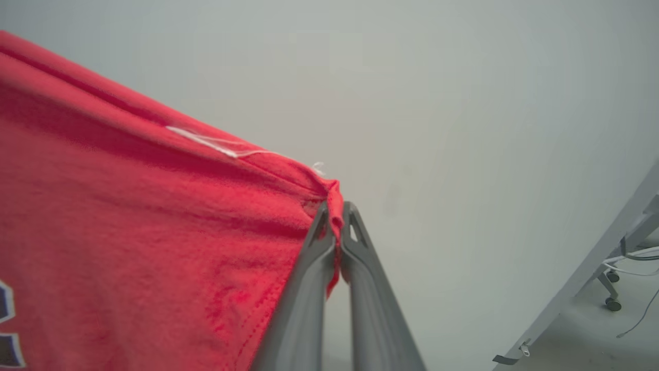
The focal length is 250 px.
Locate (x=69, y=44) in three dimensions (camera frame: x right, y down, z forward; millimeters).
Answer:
(-452, -247, 413)

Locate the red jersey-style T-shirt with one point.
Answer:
[128, 217]

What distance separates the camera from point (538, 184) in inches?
13.69

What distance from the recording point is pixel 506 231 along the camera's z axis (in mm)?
377

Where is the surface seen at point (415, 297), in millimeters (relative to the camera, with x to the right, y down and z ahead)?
(160, 206, 460)

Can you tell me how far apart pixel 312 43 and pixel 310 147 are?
14.7 centimetres

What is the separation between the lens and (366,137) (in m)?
0.376

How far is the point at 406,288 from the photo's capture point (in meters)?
0.456

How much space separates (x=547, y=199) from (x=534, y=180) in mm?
36

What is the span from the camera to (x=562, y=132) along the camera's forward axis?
326mm

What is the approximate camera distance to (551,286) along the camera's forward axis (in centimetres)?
39.6

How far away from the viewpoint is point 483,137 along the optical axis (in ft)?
1.133

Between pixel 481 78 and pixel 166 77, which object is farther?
pixel 166 77

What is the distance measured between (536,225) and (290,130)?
396mm

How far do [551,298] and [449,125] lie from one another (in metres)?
0.345

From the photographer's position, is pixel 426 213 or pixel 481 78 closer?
pixel 481 78

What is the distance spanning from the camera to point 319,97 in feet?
1.224
